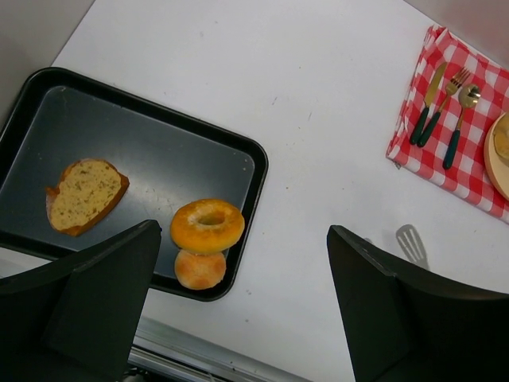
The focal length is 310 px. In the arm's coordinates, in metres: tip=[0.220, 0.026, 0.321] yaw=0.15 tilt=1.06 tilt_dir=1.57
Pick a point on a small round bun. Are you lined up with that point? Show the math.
Small round bun: pixel (199, 272)
Going straight down, the gripper lands at: (198, 237)
Gap right in the image ~ 0.005 m
Gap up in the image ~ -0.044 m
Image right, in the arm's axes = (cos(yaw), sin(yaw)) = (cos(0.15), sin(0.15)) = (0.989, 0.149)
Image up, in the arm's axes = (-sin(yaw), cos(yaw)) = (-0.149, 0.989)
Move = gap right * image right + gap up * image up = 0.005 * (0.989, 0.149) + (-0.044) * (-0.149, 0.989) = (0.012, -0.043) m
Target = tip + move = (0.220, 0.026) + (0.012, -0.043) = (0.232, -0.017) m
Distance to move = sqrt(0.012**2 + (-0.043)**2) = 0.045 m
Lined up (within 0.02 m)? 0.045 >= 0.02, so no
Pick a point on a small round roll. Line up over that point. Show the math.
Small round roll: pixel (207, 226)
Going straight down, the gripper lands at: (198, 237)
Gap right in the image ~ 0.012 m
Gap up in the image ~ 0.014 m
Image right, in the arm's axes = (cos(yaw), sin(yaw)) = (cos(0.15), sin(0.15)) = (0.989, 0.149)
Image up, in the arm's axes = (-sin(yaw), cos(yaw)) = (-0.149, 0.989)
Move = gap right * image right + gap up * image up = 0.012 * (0.989, 0.149) + 0.014 * (-0.149, 0.989) = (0.010, 0.016) m
Target = tip + move = (0.220, 0.026) + (0.010, 0.016) = (0.230, 0.042) m
Distance to move = sqrt(0.010**2 + 0.016**2) = 0.019 m
Lined up already (within 0.02 m)? 0.019 < 0.02, so yes
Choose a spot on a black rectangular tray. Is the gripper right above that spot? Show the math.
Black rectangular tray: pixel (179, 159)
Going straight down, the gripper lands at: (198, 237)
Gap right in the image ~ -0.025 m
Gap up in the image ~ 0.113 m
Image right, in the arm's axes = (cos(yaw), sin(yaw)) = (cos(0.15), sin(0.15)) = (0.989, 0.149)
Image up, in the arm's axes = (-sin(yaw), cos(yaw)) = (-0.149, 0.989)
Move = gap right * image right + gap up * image up = -0.025 * (0.989, 0.149) + 0.113 * (-0.149, 0.989) = (-0.042, 0.108) m
Target = tip + move = (0.220, 0.026) + (-0.042, 0.108) = (0.178, 0.134) m
Distance to move = sqrt((-0.042)**2 + 0.108**2) = 0.116 m
Lined up (within 0.02 m)? 0.116 >= 0.02, so no
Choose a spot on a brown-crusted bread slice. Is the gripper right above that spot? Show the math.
Brown-crusted bread slice: pixel (91, 187)
Going straight down, the gripper lands at: (198, 237)
Gap right in the image ~ -0.135 m
Gap up in the image ~ 0.063 m
Image right, in the arm's axes = (cos(yaw), sin(yaw)) = (cos(0.15), sin(0.15)) = (0.989, 0.149)
Image up, in the arm's axes = (-sin(yaw), cos(yaw)) = (-0.149, 0.989)
Move = gap right * image right + gap up * image up = -0.135 * (0.989, 0.149) + 0.063 * (-0.149, 0.989) = (-0.143, 0.042) m
Target = tip + move = (0.220, 0.026) + (-0.143, 0.042) = (0.077, 0.068) m
Distance to move = sqrt((-0.143)**2 + 0.042**2) = 0.149 m
Lined up (within 0.02 m)? 0.149 >= 0.02, so no
